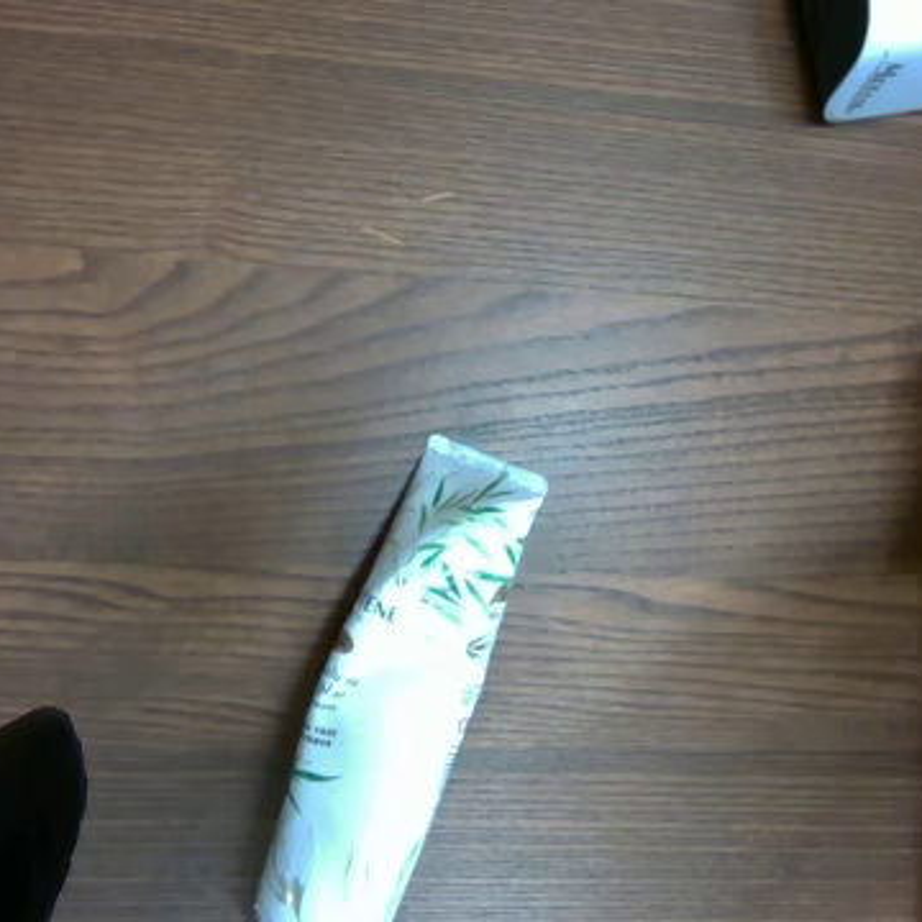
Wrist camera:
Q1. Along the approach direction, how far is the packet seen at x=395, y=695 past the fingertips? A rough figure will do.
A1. 155mm.

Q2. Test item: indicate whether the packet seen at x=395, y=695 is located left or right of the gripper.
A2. Left.

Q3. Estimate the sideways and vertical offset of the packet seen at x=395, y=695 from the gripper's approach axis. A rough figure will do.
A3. 40mm left, then 129mm down.

